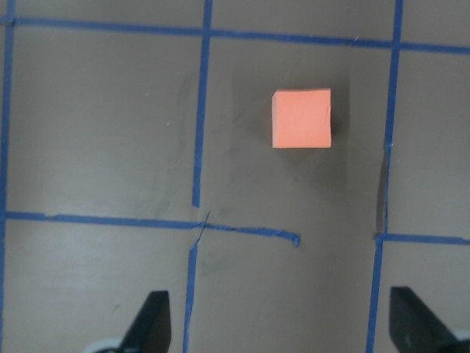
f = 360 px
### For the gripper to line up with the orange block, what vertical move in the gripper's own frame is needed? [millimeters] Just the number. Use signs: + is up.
91

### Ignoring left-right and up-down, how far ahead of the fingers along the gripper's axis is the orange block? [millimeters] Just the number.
245

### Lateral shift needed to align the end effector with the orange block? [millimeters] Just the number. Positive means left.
-41

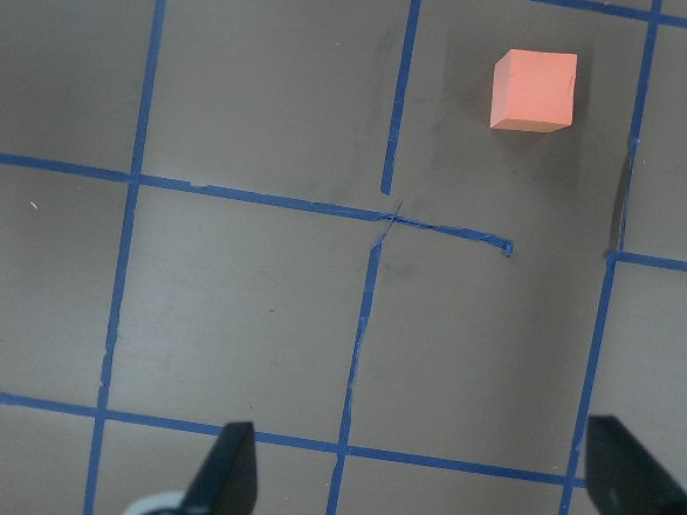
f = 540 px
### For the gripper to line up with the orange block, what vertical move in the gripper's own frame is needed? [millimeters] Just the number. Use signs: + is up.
159

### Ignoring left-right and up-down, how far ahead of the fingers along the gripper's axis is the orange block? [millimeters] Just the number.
338

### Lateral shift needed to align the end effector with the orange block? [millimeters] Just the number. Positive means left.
-123

